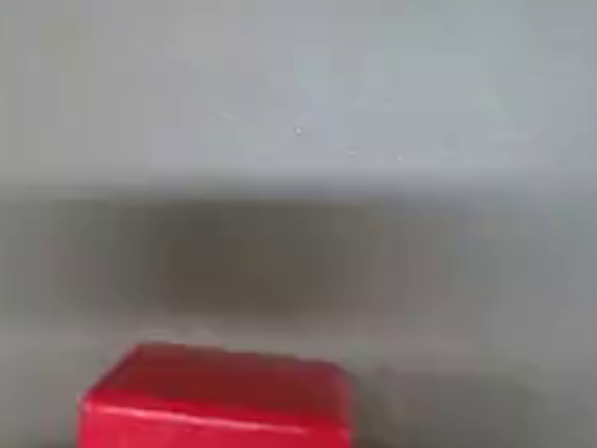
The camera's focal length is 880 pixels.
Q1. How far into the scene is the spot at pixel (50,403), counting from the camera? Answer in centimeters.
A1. About 20.2 cm from the camera.

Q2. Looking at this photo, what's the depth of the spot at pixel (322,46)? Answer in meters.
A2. 0.197 m or so.

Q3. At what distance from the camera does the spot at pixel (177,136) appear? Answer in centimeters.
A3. 19.9 cm from the camera.

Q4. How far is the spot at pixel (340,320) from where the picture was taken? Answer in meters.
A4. Around 0.200 m.

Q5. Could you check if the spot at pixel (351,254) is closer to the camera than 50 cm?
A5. yes

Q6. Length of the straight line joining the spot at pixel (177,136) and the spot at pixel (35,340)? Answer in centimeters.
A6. approx 5.8 cm

